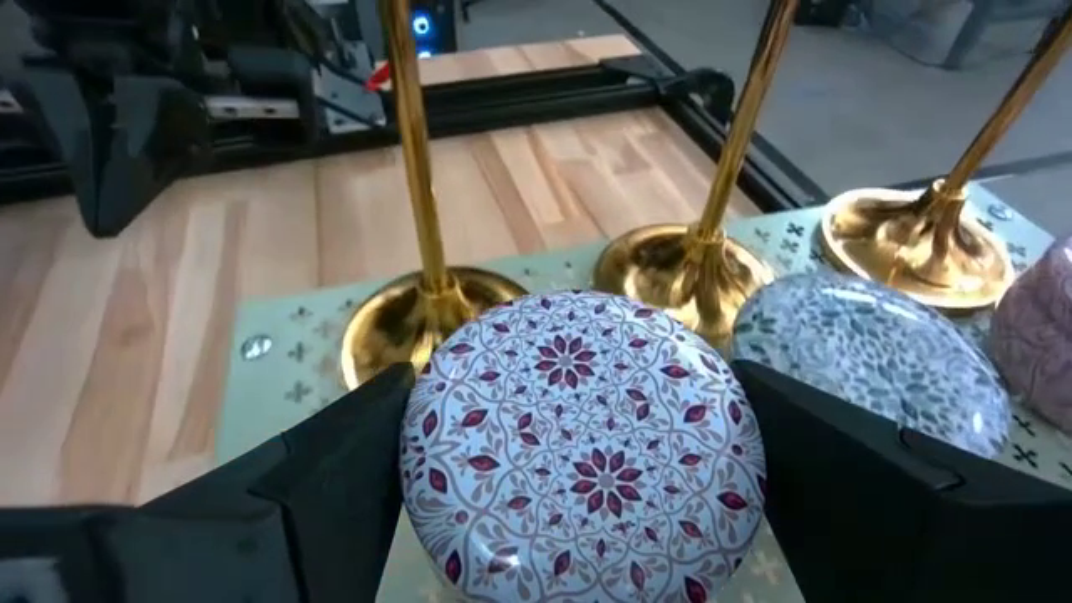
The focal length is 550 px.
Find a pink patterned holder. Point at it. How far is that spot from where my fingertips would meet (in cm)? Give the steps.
Where the fingertips would meet: pixel (587, 393), depth ~ 10.9 cm
Pink patterned holder: pixel (587, 466), depth ~ 8.3 cm
Forward = object depth - fingertip depth = 8.3 - 10.9 = -2.6 cm
Right of the fingertips ~ -0.3 cm
Down from the fingertips ~ 0.7 cm
Total distance = sqrt(forward**2 + right**2 + down**2) = sqrt((-2.6)**2 + (-0.3)**2 + 0.7**2) = 2.7 cm
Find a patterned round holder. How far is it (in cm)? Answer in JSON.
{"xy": [828, 325], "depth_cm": 13.4}
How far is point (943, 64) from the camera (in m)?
2.652
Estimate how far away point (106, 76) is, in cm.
26.8
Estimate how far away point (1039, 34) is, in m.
2.747
